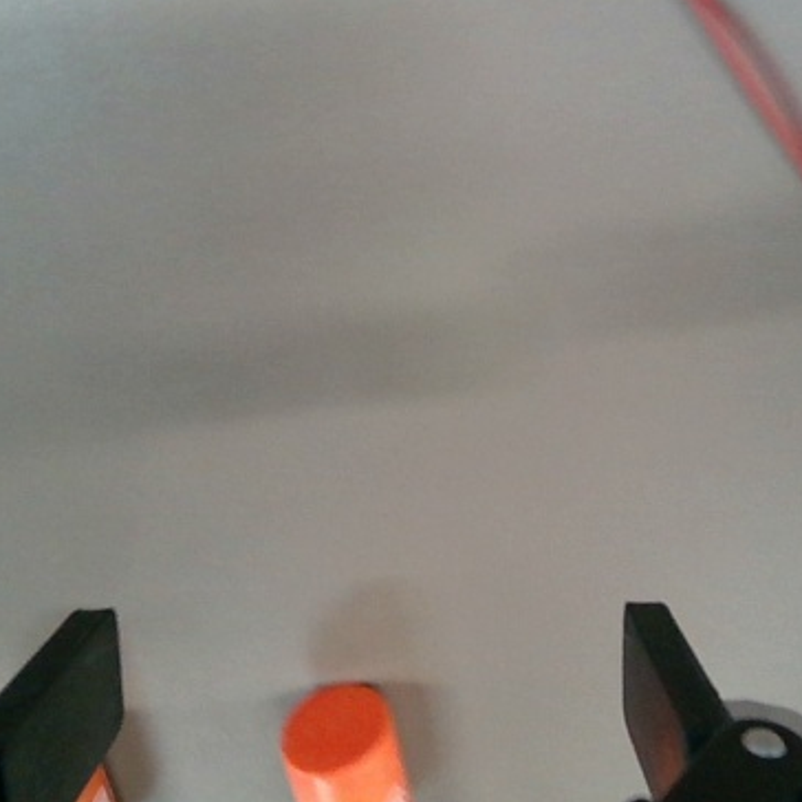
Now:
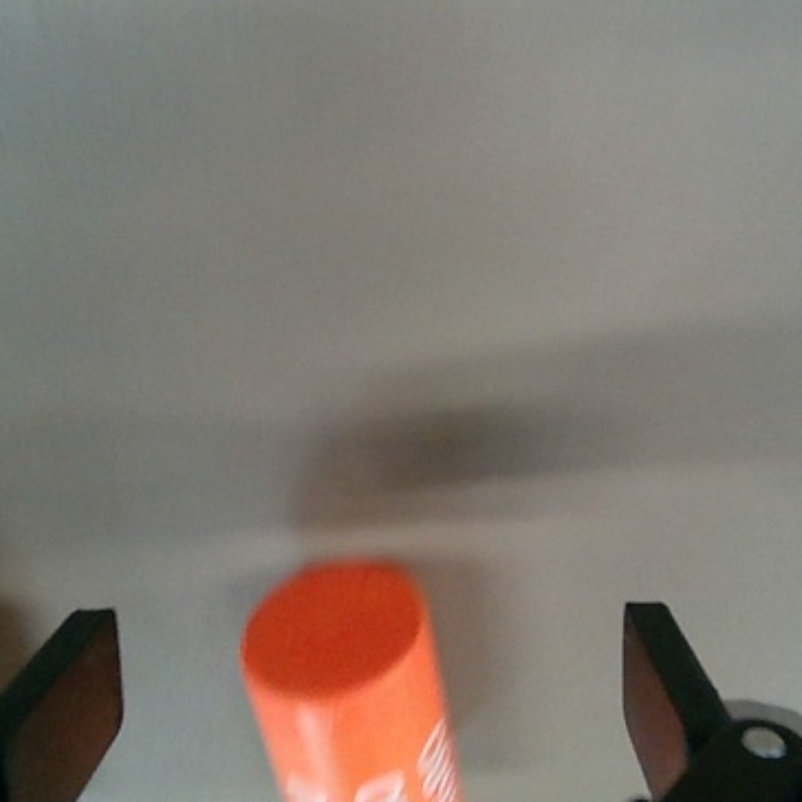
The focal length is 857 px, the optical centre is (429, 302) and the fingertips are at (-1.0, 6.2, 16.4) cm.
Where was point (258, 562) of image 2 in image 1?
[289, 684]
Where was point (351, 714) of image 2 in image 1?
[347, 781]
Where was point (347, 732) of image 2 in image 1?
[345, 792]
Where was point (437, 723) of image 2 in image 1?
[400, 785]
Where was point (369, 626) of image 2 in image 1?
[357, 724]
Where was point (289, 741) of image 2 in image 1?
[310, 800]
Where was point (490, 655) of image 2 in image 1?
[434, 739]
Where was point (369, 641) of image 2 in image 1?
[357, 734]
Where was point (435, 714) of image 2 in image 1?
[398, 779]
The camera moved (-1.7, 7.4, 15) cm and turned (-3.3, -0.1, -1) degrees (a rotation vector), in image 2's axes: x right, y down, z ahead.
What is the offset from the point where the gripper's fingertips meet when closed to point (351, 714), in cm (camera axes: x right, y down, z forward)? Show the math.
Same point in image 1: (347, 781)
Lens distortion: small
Corrected for the turn = (347, 781) rotated by (3.3, 0.1, 1) degrees = (343, 717)
Parallax in x = 343 - 351 = -8 px, too small to triangulate
Estimated depth ≈ 19.3 cm
Right of the camera = (x - centre x) × depth / focal length = (351 - 429) × 19.3 / 857 = -1.8 cm
Down from the camera = (y - centre y) × depth / focal length = (714 - 302) × 19.3 / 857 = 9.3 cm
Offset = (right, down, depth) - fingertips = (-1.8, 9.3, 19.3) - (-1.0, 6.2, 16.4) = (-0.8, 3.1, 2.9) cm
Is that point where the fingertips would close? no
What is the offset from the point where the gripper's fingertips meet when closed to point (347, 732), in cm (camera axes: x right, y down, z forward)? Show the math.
Same point in image 1: (345, 792)
Lens distortion: small
Corrected for the turn = (345, 792) rotated by (3.3, 0.1, 1) degrees = (341, 727)
Parallax in x = 341 - 347 = -6 px, too small to triangulate
Estimated depth ≈ 19.4 cm
Right of the camera = (x - centre x) × depth / focal length = (347 - 429) × 19.4 / 857 = -1.9 cm
Down from the camera = (y - centre y) × depth / focal length = (732 - 302) × 19.4 / 857 = 9.7 cm
Offset = (right, down, depth) - fingertips = (-1.9, 9.7, 19.4) - (-1.0, 6.2, 16.4) = (-0.9, 3.5, 3.0) cm
Is that point where the fingertips would close? no
